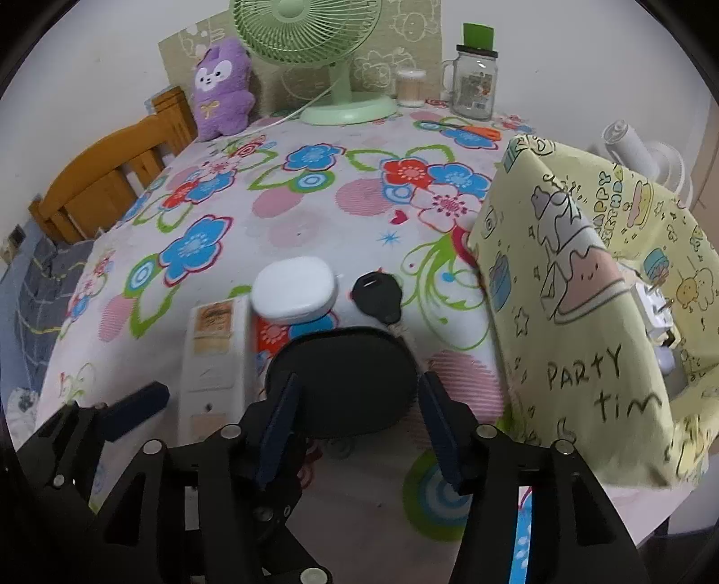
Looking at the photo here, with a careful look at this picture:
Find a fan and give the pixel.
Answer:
[332,59]

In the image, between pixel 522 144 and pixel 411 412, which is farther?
pixel 411 412

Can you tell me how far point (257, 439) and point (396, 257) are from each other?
15.4 centimetres

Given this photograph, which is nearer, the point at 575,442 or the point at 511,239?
the point at 575,442

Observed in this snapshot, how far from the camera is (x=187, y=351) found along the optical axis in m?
0.142

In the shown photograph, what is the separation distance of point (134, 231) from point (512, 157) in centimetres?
41.1

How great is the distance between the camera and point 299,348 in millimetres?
135

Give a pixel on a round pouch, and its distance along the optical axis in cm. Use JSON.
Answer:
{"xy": [346, 382], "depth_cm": 11.9}

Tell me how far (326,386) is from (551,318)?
0.099 metres

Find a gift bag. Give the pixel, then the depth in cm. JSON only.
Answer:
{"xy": [584, 314], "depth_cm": 6.7}

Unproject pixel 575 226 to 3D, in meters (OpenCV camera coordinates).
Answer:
(0.074, -0.028, 0.069)

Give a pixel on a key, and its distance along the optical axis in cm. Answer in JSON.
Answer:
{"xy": [376, 294], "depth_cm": 17.3}

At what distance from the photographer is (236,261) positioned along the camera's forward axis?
208 mm

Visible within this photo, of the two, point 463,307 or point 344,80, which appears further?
point 344,80

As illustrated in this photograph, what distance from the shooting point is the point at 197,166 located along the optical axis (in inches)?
13.70

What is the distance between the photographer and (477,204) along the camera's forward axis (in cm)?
22.5

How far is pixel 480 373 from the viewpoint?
142 millimetres

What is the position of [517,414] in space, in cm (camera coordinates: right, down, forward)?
(7.9, 5.3, 11.4)

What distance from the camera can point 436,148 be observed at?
294 millimetres

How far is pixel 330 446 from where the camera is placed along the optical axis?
0.128 meters

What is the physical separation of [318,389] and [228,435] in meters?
0.054
